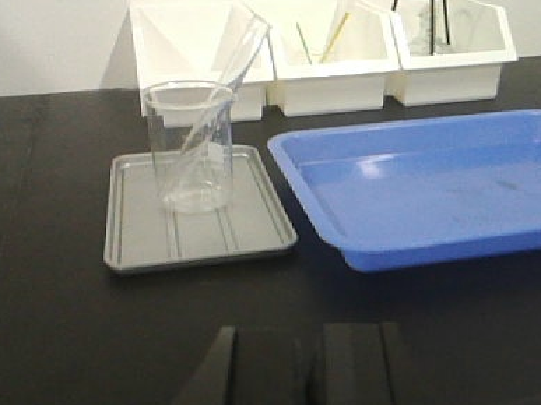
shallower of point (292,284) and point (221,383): point (221,383)
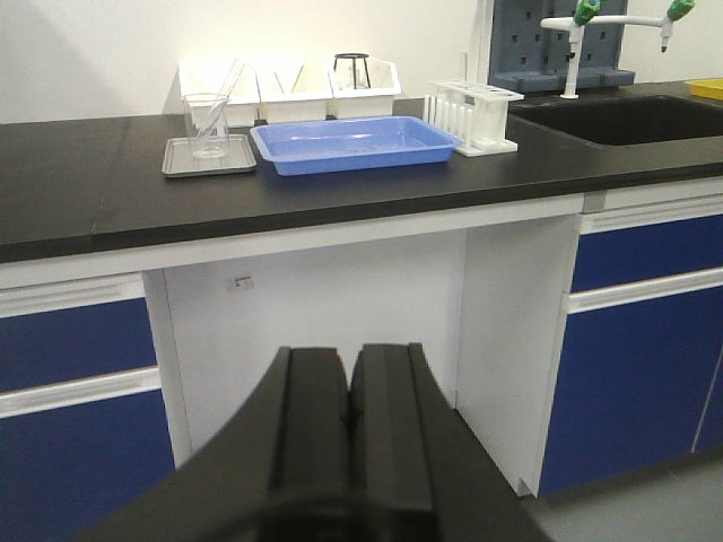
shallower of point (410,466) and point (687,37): point (410,466)
